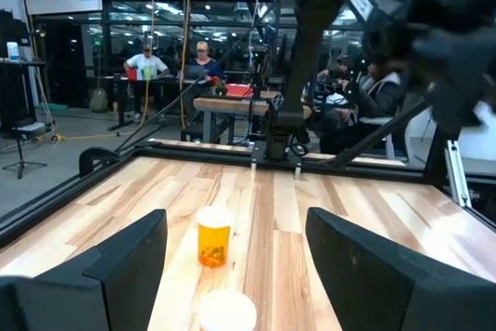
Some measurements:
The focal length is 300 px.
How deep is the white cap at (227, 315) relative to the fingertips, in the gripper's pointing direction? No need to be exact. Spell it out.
eight centimetres
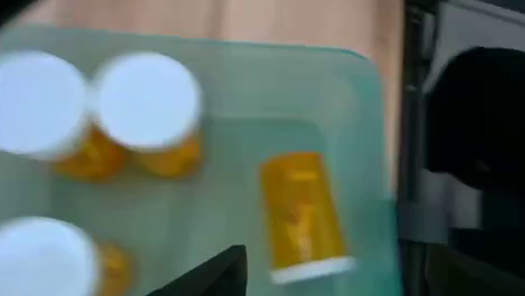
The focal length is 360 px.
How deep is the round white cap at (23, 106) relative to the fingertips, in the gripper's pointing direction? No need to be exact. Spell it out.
six centimetres
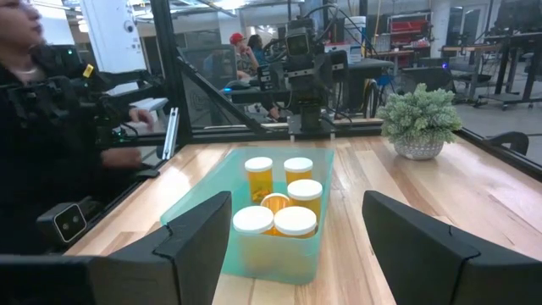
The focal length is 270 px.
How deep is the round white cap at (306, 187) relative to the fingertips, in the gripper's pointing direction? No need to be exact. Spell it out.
twenty-two centimetres
